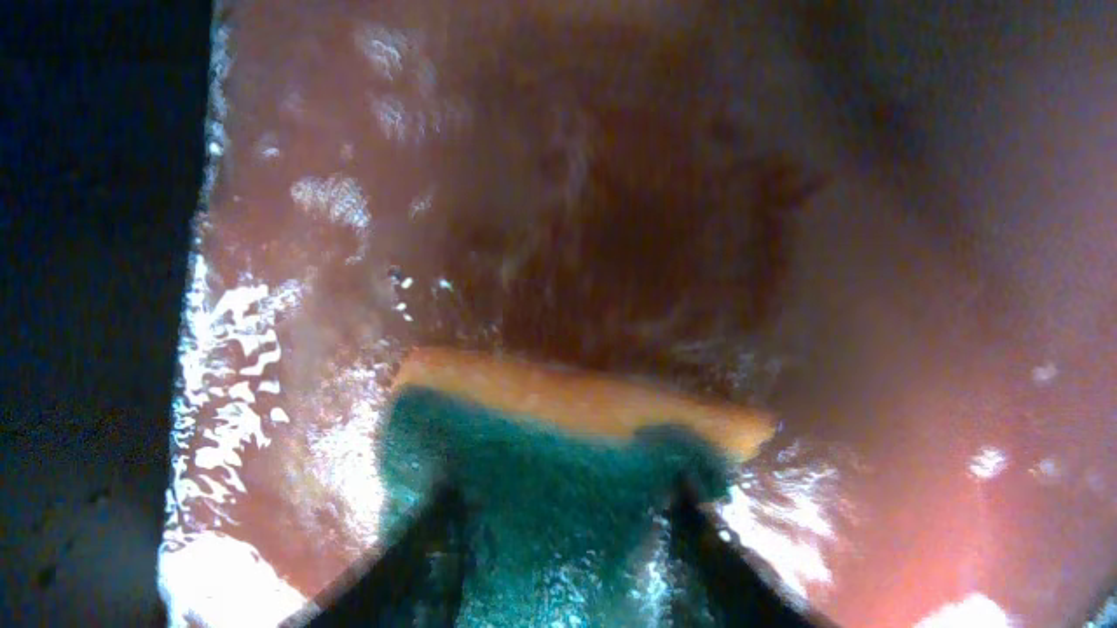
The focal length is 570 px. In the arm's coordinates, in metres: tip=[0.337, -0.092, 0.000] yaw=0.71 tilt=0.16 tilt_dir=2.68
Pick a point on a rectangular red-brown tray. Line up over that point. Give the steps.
Rectangular red-brown tray: pixel (838, 262)
Spot straight below the gripper: (557, 515)
Error right in the image ≈ 0.041 m
Error up in the image ≈ 0.044 m
Image right, in the arm's axes = (cos(yaw), sin(yaw)) = (cos(0.71), sin(0.71)) = (0.758, 0.652)
Image up, in the arm's axes = (-sin(yaw), cos(yaw)) = (-0.652, 0.758)
Move = error right * image right + error up * image up = 0.041 * (0.758, 0.652) + 0.044 * (-0.652, 0.758) = (0.002, 0.060) m
New position = tip + move = (0.337, -0.092) + (0.002, 0.060) = (0.339, -0.032) m
Length of the move = sqrt(0.002^2 + 0.060^2) = 0.060 m
Lined up before the move (within 0.02 m)? 0.060 >= 0.02, so no
